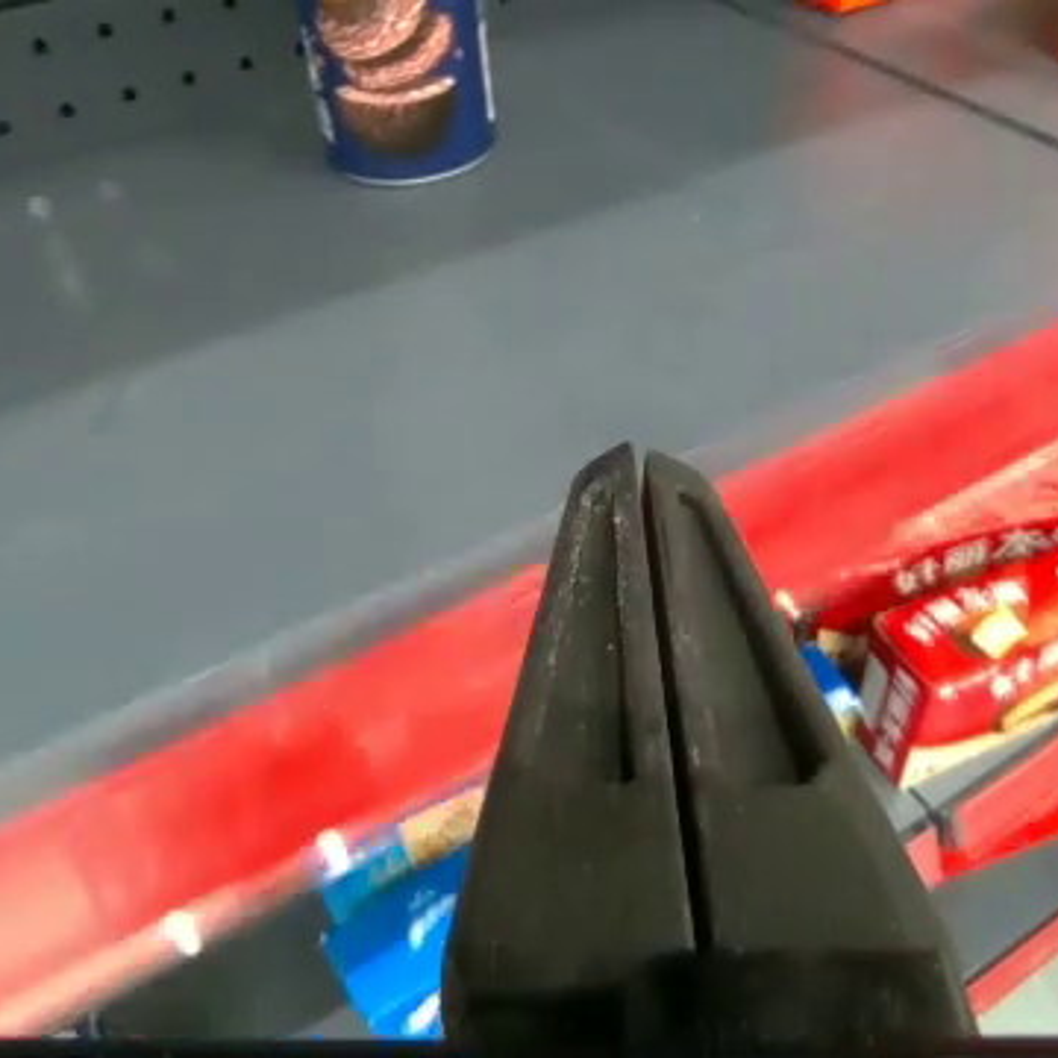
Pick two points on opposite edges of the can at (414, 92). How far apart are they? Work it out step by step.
True size ≈ 5.9 cm
Opposite edges: (315, 92), (489, 92)
Apparent size = 489 - 315 = 174 px
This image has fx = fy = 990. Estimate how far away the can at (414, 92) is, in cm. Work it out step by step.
Depth = focal length * true size / apparent size = 990 * 5.9 / 174 = 33.6 cm
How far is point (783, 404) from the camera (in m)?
0.259
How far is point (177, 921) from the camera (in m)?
0.200
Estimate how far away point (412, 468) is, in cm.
24.9
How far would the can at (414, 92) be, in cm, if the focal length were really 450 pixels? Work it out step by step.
Depth = focal length * true size / apparent size = 450 * 5.9 / 174 = 15.3 cm
